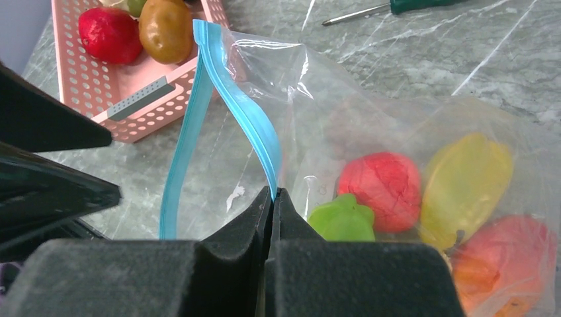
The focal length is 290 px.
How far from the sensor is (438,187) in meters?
0.222

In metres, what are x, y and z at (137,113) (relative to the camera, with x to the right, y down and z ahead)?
(-0.169, -0.050, 0.327)

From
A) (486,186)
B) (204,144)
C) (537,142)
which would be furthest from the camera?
(204,144)

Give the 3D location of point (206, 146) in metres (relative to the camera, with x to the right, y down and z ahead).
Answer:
(-0.096, -0.013, 0.351)

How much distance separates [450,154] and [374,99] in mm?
93

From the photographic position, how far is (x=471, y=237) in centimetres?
21.2

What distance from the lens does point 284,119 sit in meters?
0.302

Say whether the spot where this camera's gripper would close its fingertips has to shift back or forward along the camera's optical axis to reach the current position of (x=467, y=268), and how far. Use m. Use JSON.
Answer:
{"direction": "forward", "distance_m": 0.051}

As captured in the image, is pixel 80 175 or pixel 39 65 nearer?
pixel 80 175

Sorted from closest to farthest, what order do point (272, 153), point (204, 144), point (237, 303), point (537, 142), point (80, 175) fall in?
point (237, 303), point (272, 153), point (80, 175), point (537, 142), point (204, 144)

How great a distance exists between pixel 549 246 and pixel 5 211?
0.355 m

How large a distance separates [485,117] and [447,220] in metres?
0.109

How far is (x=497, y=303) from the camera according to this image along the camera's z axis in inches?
7.77

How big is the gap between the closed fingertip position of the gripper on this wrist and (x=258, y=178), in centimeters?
17.1

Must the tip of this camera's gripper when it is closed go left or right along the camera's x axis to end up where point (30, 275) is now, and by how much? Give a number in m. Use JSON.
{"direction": "left", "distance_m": 0.022}

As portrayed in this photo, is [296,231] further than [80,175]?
No

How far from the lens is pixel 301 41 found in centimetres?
33.5

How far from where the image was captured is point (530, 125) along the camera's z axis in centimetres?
24.2

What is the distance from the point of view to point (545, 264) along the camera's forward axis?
8.35 inches

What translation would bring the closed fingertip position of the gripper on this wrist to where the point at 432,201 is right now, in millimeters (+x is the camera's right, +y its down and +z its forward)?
(119, 15, 69)

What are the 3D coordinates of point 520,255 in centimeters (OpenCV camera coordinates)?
(17.1, 7.2, 20.6)

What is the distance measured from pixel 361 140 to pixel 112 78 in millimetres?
367

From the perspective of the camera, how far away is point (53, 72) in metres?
0.490

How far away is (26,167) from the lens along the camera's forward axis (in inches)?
5.49

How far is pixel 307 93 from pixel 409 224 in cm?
16.5

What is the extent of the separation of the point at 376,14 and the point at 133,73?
13.30 inches

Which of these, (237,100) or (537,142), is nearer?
(237,100)
